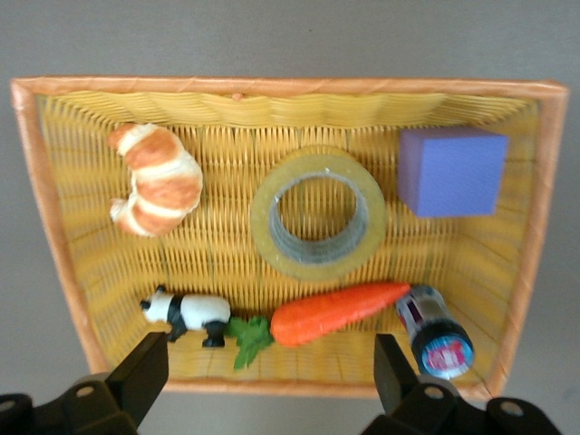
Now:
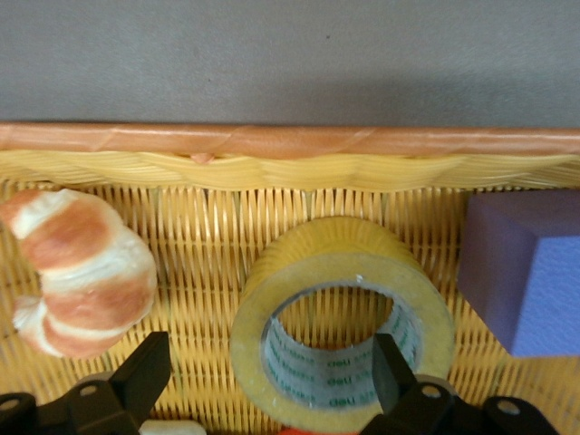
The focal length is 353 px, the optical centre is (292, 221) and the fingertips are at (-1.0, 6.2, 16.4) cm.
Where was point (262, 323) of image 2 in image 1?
[270, 201]
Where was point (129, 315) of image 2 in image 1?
[188, 201]
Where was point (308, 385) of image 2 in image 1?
[299, 253]
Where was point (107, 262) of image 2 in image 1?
[177, 166]
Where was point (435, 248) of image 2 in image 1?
[381, 168]
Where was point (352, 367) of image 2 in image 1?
[328, 246]
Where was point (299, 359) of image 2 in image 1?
[293, 243]
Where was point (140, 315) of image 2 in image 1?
[193, 204]
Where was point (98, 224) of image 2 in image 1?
[171, 143]
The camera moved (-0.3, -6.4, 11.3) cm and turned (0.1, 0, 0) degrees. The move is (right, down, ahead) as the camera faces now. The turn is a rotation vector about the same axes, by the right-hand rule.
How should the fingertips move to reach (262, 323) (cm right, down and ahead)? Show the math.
In image 1: (270, 201)
Lens distortion: small
With the camera's turn undone = (270, 201) rotated by (-0.1, 0, 0) degrees = (270, 202)
Disparity in y = 202 - 323 = -121 px
Pixels from centre = 202 - 221 = -19 px
Depth = (focal length × move down - pixels from centre × move ahead) / disparity = (353 × (-6.4) - (-19) × 11.3) / (-121) = (-2259.2 - (-214.7)) / (-121) = -2044.5 / (-121) = 16.9 cm
Right of the camera = (x - centre x) × depth / focal length = (262 - 292) × 16.9 / 353 = -1.4 cm
Down from the camera = (y - centre y) × depth / focal length = (323 - 221) × 16.9 / 353 = 4.9 cm
Offset = (right, down, depth) - fingertips = (-1.4, 4.9, 16.9) - (-1.0, 6.2, 16.4) = (-0.4, -1.3, 0.5) cm
Between the fingers? maybe
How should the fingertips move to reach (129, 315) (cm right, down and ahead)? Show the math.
In image 1: (188, 201)
Lens distortion: small
With the camera's turn undone = (188, 201) rotated by (-0.1, 0, 0) degrees = (188, 202)
Disparity in y = 202 - 315 = -113 px
Pixels from centre = 202 - 221 = -19 px
Depth = (focal length × move down - pixels from centre × move ahead) / disparity = (353 × (-6.4) - (-19) × 11.3) / (-113) = (-2259.2 - (-214.7)) / (-113) = -2044.5 / (-113) = 18.1 cm
Right of the camera ≈ -8.5 cm
Down from the camera ≈ 4.9 cm
Offset = (right, down, depth) - fingertips = (-8.5, 4.9, 18.1) - (-1.0, 6.2, 16.4) = (-7.5, -1.3, 1.7) cm
Between the fingers? no
